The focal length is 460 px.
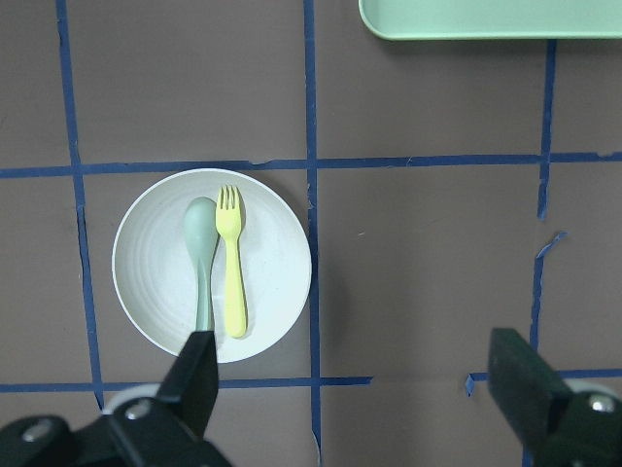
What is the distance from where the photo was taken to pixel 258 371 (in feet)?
1.630

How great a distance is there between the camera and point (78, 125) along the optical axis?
454 mm

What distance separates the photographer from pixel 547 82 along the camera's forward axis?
452 millimetres

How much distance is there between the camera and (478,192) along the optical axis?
0.468 m

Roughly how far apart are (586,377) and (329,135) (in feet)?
1.267

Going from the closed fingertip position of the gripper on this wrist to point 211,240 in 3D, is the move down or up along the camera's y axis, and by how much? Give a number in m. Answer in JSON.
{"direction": "up", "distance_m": 0.029}

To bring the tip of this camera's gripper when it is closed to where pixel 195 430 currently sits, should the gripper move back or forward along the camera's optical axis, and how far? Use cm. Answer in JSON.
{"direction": "back", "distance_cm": 4.0}

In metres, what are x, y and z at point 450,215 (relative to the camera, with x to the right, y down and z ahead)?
(0.136, -0.017, 0.472)

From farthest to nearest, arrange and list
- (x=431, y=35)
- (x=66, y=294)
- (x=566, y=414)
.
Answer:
(x=66, y=294), (x=431, y=35), (x=566, y=414)

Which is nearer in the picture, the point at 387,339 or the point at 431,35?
the point at 431,35

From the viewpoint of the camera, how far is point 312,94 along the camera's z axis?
1.483ft

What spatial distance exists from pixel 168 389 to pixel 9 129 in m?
0.460

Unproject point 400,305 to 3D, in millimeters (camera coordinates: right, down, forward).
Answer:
(87, 79, 486)

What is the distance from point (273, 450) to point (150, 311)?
20.8cm

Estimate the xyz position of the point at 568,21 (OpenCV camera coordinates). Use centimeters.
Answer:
(24.3, -20.5, 44.1)

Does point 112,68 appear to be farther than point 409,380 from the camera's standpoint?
No

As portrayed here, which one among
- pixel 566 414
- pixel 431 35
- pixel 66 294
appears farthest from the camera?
pixel 66 294

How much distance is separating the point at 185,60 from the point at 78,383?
1.190 ft

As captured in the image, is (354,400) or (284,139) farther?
(354,400)

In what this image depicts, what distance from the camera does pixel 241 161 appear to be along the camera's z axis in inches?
18.23

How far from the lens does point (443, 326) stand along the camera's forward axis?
49.0 cm

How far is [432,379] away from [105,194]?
400mm

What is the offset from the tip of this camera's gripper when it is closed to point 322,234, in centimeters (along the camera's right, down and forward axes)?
(-0.8, -3.5, 31.6)

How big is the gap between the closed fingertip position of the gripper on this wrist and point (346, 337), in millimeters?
341

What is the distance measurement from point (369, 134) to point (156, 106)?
0.703ft

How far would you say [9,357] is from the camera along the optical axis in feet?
1.606

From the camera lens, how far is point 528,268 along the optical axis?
48.1cm
